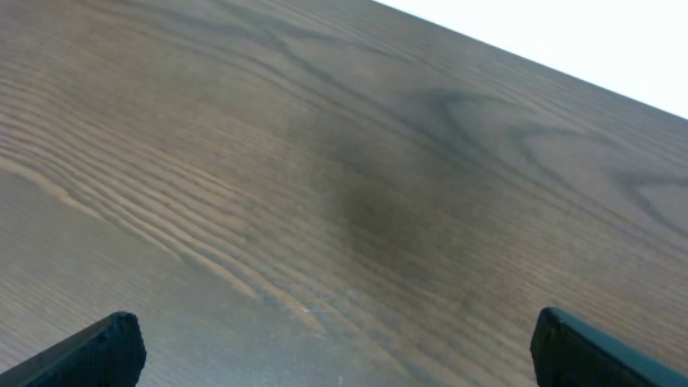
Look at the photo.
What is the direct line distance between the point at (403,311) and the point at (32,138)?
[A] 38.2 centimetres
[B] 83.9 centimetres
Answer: [A]
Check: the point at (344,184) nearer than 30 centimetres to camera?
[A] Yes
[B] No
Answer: [B]
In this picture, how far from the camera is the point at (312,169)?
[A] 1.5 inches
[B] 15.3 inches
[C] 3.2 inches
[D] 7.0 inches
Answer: [B]
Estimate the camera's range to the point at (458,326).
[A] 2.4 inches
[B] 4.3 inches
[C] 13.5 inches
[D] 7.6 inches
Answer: [C]
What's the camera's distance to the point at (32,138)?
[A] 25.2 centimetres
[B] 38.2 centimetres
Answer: [B]
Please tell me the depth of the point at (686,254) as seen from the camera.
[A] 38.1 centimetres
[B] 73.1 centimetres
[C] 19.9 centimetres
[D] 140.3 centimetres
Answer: [A]
